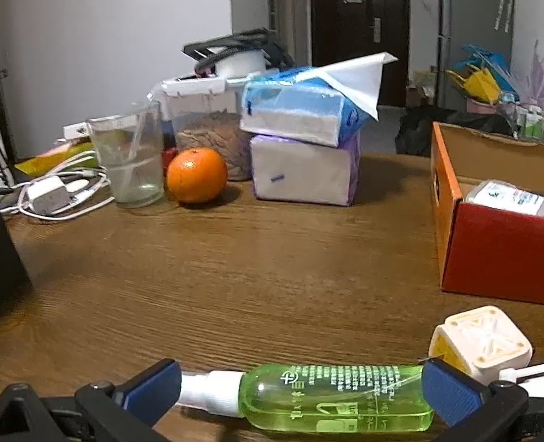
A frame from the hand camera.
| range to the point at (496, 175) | 39 cm |
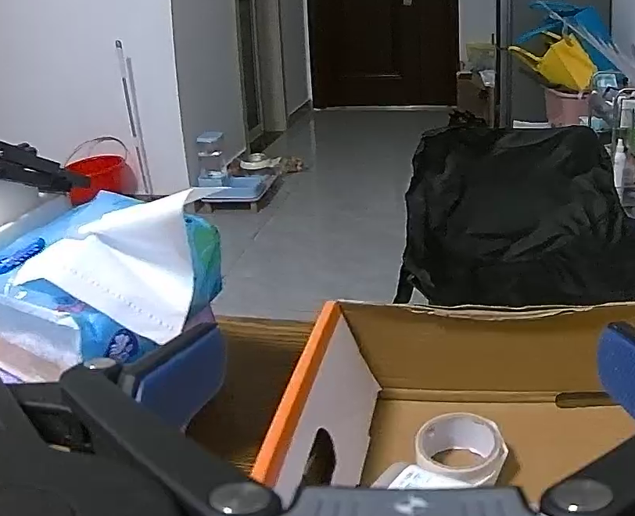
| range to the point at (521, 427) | 32 cm |
